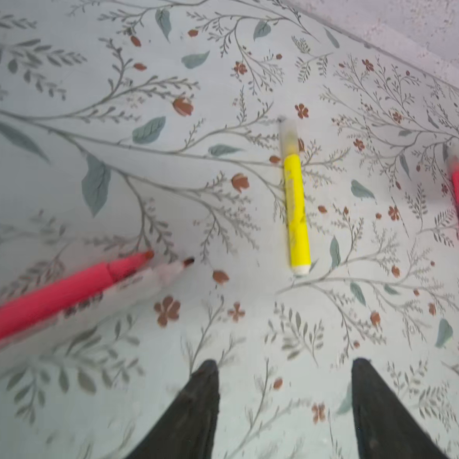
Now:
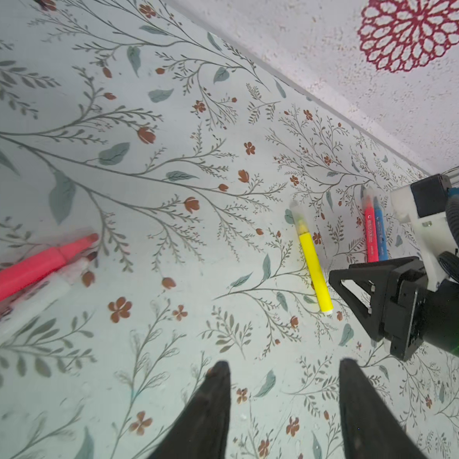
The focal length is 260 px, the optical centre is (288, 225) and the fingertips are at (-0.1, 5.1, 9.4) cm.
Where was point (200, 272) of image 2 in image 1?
[256, 262]
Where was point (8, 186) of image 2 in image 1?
[39, 176]
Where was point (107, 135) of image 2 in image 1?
[139, 110]
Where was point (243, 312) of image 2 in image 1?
[311, 308]
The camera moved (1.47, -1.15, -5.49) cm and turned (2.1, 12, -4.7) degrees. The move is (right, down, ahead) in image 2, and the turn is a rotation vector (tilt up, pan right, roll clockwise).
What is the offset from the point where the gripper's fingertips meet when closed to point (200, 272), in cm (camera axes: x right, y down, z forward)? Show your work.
In image 1: (256, 262)
Lens distortion: small
Corrected for the turn = (256, 262) rotated by (-2.1, -12, 4.7) degrees = (194, 269)
Disparity in x = 194 - 200 = -6 px, too small to triangulate
Estimated depth ≈ 24.8 cm
Right of the camera ≈ -8.4 cm
Down from the camera ≈ 4.2 cm
Offset = (right, down, depth) - fingertips = (-8.4, 4.2, 24.8) - (-0.1, 5.1, 9.4) = (-8.3, -0.9, 15.4) cm
Between the fingers? no
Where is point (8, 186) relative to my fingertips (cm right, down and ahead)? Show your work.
In image 1: (39, 176)
Lens distortion: small
Corrected for the turn = (39, 176) rotated by (-2.1, -12, 4.7) degrees = (-84, 145)
Disparity in x = -84 - 8 = -92 px
Pixels from centre = -84 - 288 = -372 px
Depth = (focal length × move right - pixels from centre × move ahead) / disparity = (260 × 1.47 - (-372) × (-5.49)) / (-92) = (382.2 - 2042.28) / (-92) = -1660.08 / (-92) = 18.0 cm
Right of the camera ≈ -19.4 cm
Down from the camera ≈ -2.5 cm
Offset = (right, down, depth) - fingertips = (-19.4, -2.5, 18.0) - (-0.1, 5.1, 9.4) = (-19.3, -7.6, 8.6) cm
Between the fingers? no
